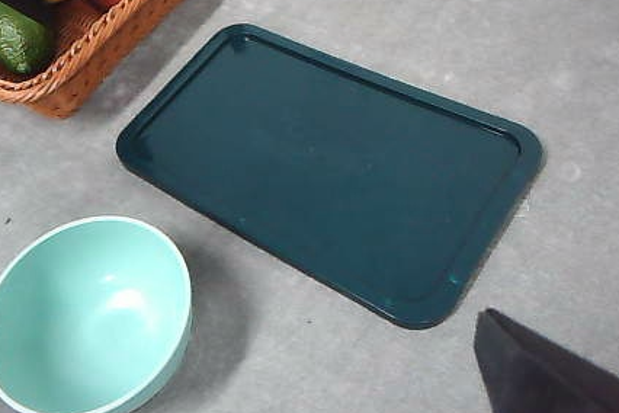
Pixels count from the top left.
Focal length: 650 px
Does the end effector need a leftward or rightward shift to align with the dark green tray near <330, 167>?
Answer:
right
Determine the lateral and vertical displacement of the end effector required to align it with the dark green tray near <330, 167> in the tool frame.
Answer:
2.6 inches right; 3.4 inches down
